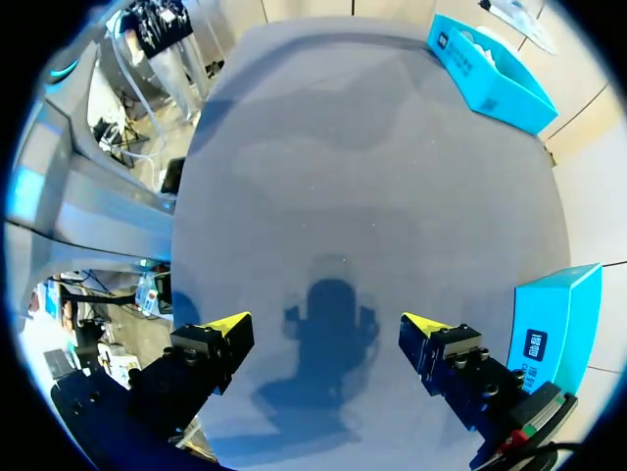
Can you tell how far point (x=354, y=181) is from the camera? 308 millimeters
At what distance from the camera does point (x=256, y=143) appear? 327 millimeters
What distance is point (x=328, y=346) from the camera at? 271 millimeters
